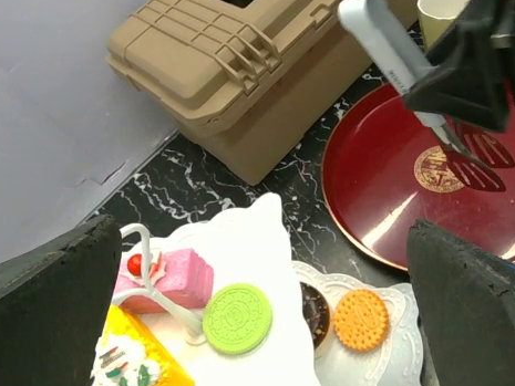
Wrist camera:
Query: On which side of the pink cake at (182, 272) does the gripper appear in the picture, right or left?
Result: right
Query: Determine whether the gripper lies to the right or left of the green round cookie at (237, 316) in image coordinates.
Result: right
